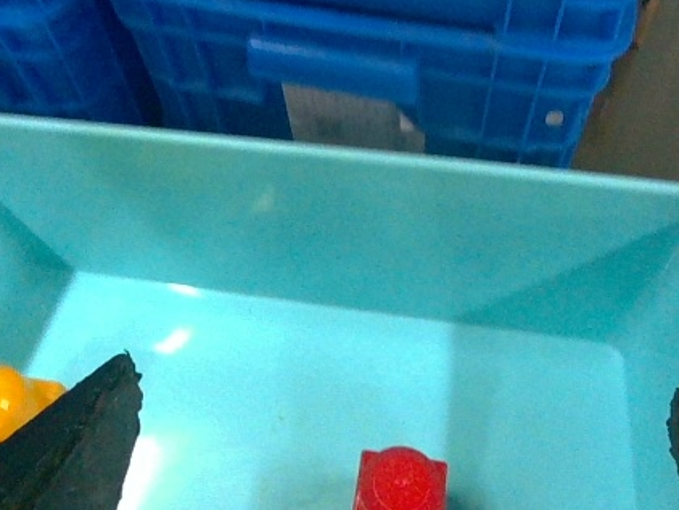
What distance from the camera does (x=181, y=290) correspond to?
33.0cm

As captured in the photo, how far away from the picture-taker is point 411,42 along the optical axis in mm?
365

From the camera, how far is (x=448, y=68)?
37.3 centimetres

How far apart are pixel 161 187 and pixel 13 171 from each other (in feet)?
0.23

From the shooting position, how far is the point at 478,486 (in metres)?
0.27

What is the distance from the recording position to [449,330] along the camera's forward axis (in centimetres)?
30.7

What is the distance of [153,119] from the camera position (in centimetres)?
51.2

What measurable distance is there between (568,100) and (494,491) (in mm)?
228

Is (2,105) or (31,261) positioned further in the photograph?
(2,105)

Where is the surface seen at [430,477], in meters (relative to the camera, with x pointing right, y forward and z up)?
(0.030, 0.216, -0.074)

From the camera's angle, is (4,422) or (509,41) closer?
(4,422)

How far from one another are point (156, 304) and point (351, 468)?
0.419 feet

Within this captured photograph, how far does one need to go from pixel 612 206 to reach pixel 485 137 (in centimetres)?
18.9

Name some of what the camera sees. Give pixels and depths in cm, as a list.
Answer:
- red block [399,507]: 21.2 cm

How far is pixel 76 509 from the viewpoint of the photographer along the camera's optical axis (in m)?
0.08

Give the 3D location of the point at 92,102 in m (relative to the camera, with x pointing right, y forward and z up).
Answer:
(-0.172, 0.448, 0.107)

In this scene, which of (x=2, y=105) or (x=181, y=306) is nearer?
(x=181, y=306)

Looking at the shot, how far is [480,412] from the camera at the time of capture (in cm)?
28.5
